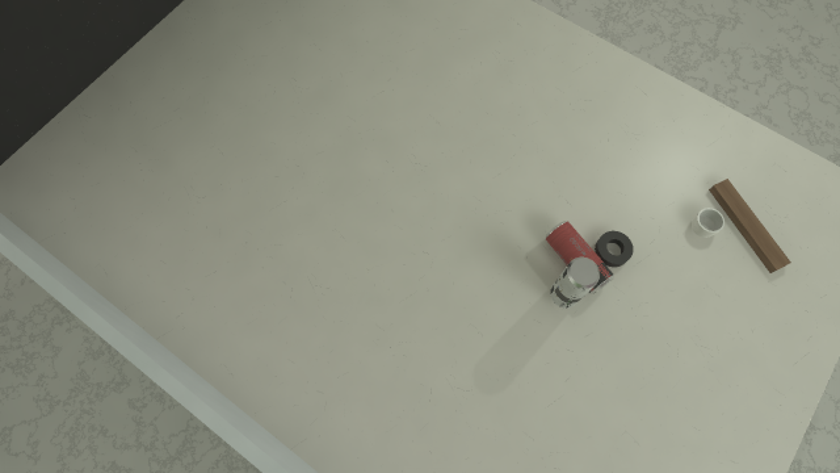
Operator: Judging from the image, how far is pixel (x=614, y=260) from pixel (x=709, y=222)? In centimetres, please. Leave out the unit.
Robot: 21.2
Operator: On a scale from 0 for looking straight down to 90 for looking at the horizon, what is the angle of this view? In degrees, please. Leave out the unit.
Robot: 21
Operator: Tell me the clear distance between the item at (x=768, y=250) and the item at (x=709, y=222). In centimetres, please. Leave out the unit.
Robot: 3.0
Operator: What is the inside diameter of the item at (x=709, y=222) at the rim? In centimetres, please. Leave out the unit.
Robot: 4.3
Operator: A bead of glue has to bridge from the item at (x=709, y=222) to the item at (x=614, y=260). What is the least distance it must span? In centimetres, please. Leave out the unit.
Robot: 12.9
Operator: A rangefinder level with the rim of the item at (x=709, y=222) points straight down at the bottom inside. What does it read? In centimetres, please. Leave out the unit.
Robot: 2.7
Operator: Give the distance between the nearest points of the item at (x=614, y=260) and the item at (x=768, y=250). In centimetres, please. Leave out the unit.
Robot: 20.5
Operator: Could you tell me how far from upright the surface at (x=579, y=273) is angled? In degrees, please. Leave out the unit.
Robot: 89
